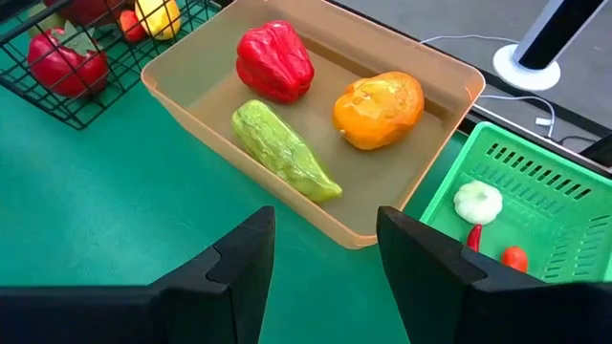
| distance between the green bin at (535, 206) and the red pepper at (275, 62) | 26.4 cm |
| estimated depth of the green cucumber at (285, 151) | 25.5 cm |
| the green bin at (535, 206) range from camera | 26.4 cm |
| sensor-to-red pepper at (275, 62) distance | 29.6 cm |
